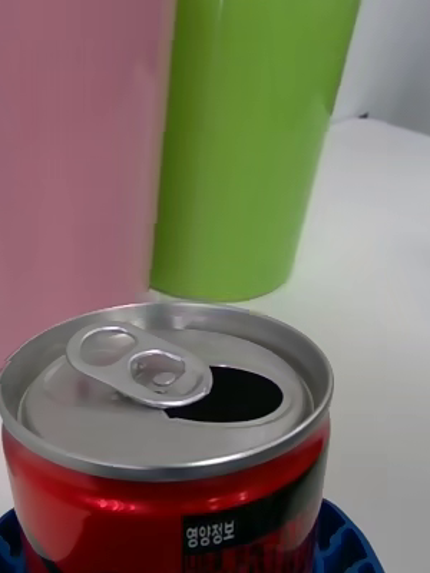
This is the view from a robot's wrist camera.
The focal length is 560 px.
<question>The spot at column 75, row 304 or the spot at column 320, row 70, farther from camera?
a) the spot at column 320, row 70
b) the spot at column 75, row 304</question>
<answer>a</answer>
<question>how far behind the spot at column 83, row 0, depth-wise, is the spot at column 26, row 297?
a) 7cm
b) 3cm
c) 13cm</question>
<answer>a</answer>
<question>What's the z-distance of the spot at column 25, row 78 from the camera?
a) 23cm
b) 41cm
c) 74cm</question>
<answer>a</answer>
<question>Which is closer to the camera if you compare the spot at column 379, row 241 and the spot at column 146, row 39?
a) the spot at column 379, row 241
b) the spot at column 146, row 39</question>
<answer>b</answer>
